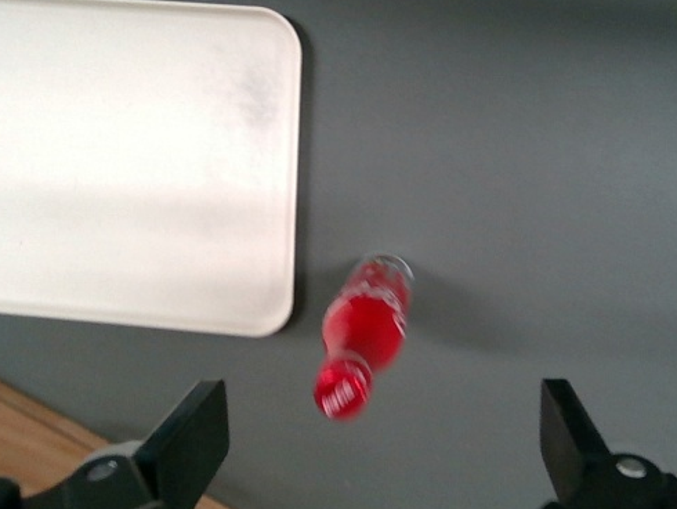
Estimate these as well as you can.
### Tell me the along-axis distance from the gripper's tips to the tray at (129, 156). Give it in millimetres.
294

### How far does the coke bottle at (359, 340) lie from the point of view of this shot? Give it in millimetres.
300

### what's the in-plane offset to the tray at (129, 156) from the tool tip's line
Give it in millimetres.
left by 227, then up by 57

### How far should the hand move laterally to line up with the coke bottle at (359, 340)? Give it in millimetres.
left by 20

